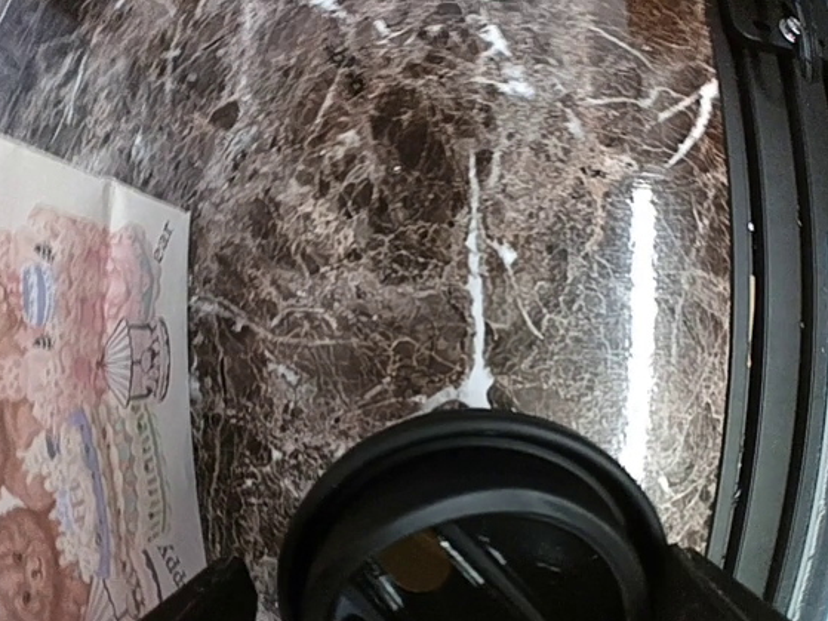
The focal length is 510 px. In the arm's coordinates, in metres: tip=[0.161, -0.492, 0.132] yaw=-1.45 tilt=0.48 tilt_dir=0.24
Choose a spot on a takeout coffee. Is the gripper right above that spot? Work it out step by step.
Takeout coffee: at (473, 531)
Spot straight below the gripper: (457, 588)
Error right in the picture ~ 0.003 m
Error up in the picture ~ 0.015 m
Picture right, in the arm's axes = (cos(yaw), sin(yaw)) = (cos(-1.45), sin(-1.45)) = (0.121, -0.993)
Picture up, in the arm's axes = (-sin(yaw), cos(yaw)) = (0.993, 0.121)
Move = error right * picture right + error up * picture up = 0.003 * (0.121, -0.993) + 0.015 * (0.993, 0.121) = (0.015, -0.001) m
Target = tip + move = (0.161, -0.492) + (0.015, -0.001) = (0.176, -0.493) m
Length of the move = sqrt(0.015**2 + (-0.001)**2) = 0.015 m
Lined up (within 0.02 m)? 0.015 < 0.02, so yes
